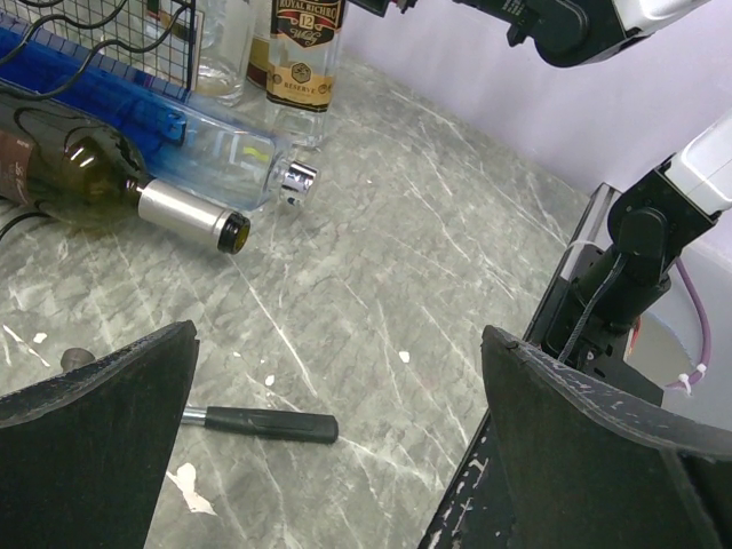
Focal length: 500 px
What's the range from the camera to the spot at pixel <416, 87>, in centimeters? The camera is 77.7 cm from the spot at pixel <416, 87>.
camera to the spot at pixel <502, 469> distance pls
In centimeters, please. It's 33.9 cm away.
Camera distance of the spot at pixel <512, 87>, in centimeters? About 70.7 cm.
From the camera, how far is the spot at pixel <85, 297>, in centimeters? Maybe 32.4 cm.
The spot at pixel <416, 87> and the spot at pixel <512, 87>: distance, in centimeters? Around 15.0 cm, point to point.
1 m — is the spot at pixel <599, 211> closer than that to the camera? yep
